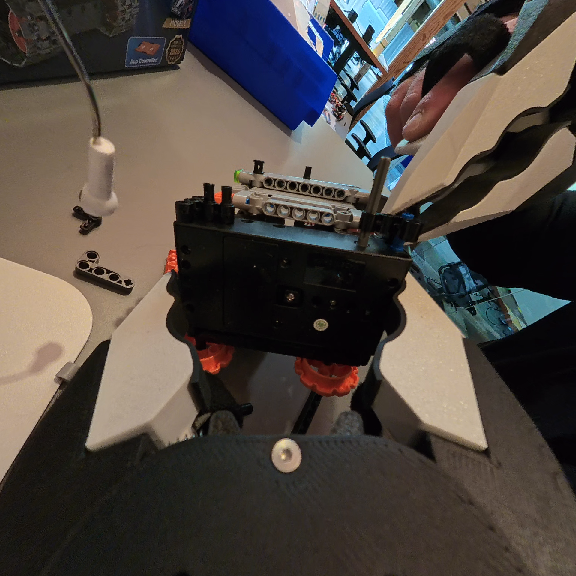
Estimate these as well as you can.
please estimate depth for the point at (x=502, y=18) Somewhere near 12.1 centimeters.
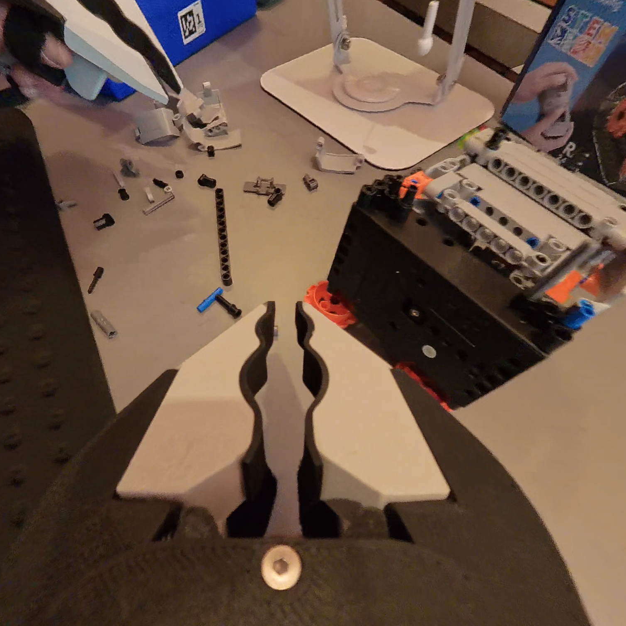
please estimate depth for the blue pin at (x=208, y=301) Somewhere near 24.1 centimeters.
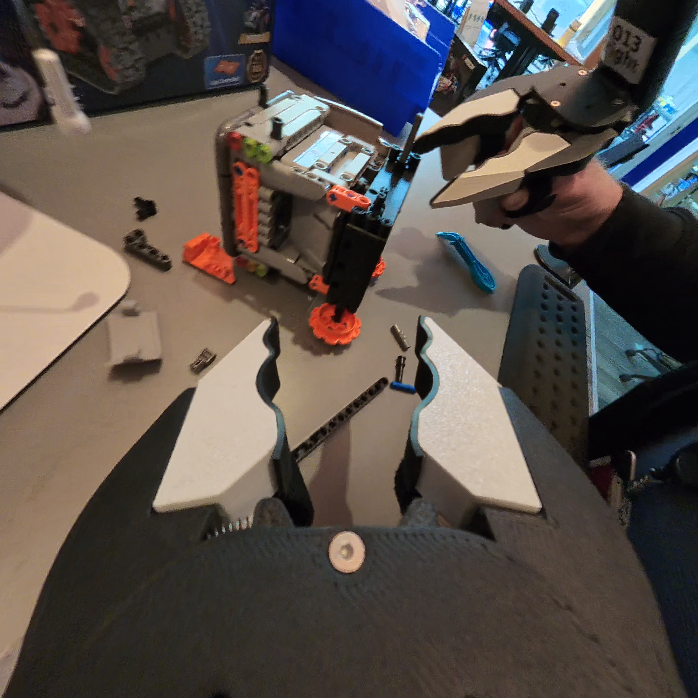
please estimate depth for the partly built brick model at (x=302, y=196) Somewhere near 16.6 centimeters.
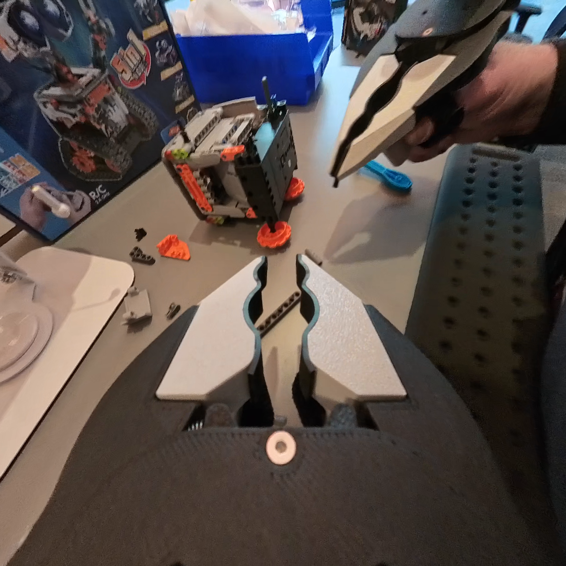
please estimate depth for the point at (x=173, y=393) Somewhere near 6.3 centimeters.
